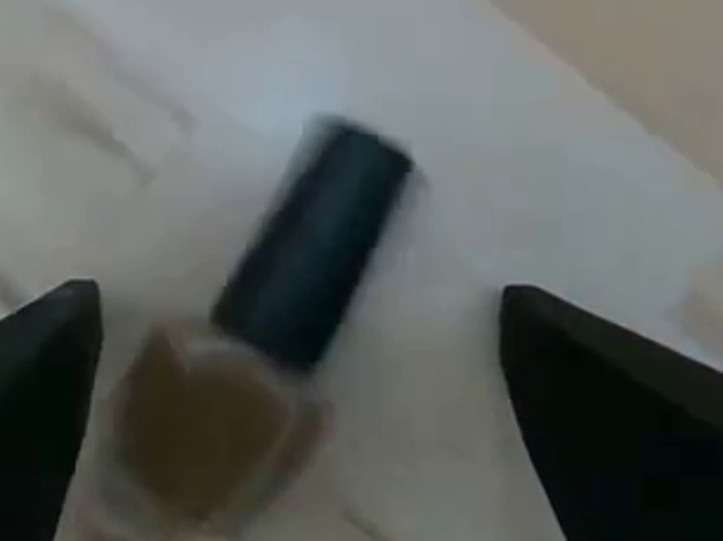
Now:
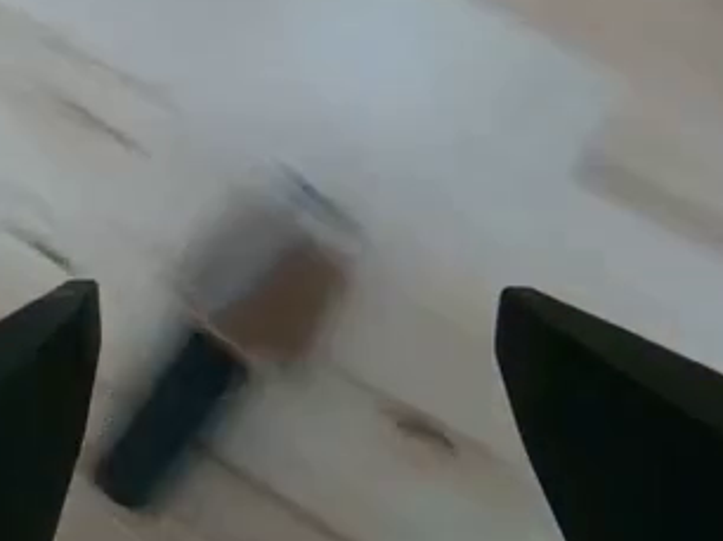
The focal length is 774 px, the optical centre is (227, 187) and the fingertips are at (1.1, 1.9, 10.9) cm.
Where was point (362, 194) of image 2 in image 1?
[410, 287]
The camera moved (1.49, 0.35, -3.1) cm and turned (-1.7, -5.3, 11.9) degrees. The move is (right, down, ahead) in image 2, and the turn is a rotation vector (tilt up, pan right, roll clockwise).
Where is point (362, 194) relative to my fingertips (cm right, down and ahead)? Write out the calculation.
Match in image 1: (410, 287)
Lens distortion: small
With the camera's turn undone = (410, 287) rotated by (1.7, 5.3, -11.9) degrees = (501, 218)
Shift in x = 501 - 362 = 139 px
Pixels from centre = 501 - 227 = 274 px
Depth = (focal length · move right - pixels from centre · move ahead) / shift = (774 · 1.49 - 274 · (-3.1)) / 139 = (1153.26 - (-849.4)) / 139 = 2002.66 / 139 = 14.4 cm
Right of the camera = (x - centre x) · depth / focal length = (362 - 227) · 14.4 / 774 = 2.5 cm
Down from the camera = (y - centre y) · depth / focal length = (194 - 187) · 14.4 / 774 = 0.1 cm
From the fingertips = (right, down, depth) - fingertips = (2.5, 0.1, 14.4) - (1.1, 1.9, 10.9) = (1.4, -1.8, 3.5) cm
Is that point where the fingertips would close? no
